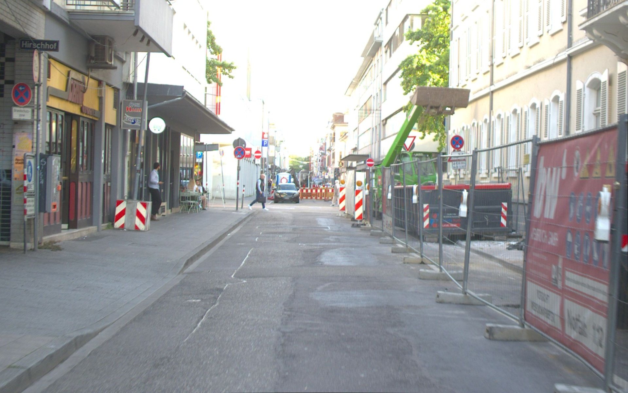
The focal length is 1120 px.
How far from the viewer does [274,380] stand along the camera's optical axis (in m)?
8.44

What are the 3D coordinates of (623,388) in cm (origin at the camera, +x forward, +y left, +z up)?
(851, -237, -147)

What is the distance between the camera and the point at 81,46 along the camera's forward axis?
22982 millimetres

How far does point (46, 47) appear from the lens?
1989 centimetres

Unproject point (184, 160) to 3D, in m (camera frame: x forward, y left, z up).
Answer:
(43.57, 4.94, 1.24)

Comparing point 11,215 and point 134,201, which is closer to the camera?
point 11,215

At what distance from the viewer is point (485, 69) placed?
148 feet

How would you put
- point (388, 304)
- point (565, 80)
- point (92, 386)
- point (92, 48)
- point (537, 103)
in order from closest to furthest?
1. point (92, 386)
2. point (388, 304)
3. point (92, 48)
4. point (565, 80)
5. point (537, 103)

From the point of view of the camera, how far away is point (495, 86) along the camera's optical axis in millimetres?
41415

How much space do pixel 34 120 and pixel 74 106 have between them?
2.84 m

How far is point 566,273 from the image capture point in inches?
376

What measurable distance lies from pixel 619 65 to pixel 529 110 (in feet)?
32.6

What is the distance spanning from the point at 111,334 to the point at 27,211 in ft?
30.8

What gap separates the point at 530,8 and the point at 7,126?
1997 cm

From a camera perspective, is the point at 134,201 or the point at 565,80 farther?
the point at 565,80

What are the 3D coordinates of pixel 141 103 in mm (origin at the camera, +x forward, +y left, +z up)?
(29453, 4478, 2319)

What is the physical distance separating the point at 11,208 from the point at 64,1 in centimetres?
413

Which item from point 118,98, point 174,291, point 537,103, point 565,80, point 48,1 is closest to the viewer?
point 174,291

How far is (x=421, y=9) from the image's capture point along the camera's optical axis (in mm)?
75278

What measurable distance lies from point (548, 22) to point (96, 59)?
1512 centimetres

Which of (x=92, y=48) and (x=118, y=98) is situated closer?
(x=92, y=48)

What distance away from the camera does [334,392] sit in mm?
7905

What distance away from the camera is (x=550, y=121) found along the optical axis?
32119 mm
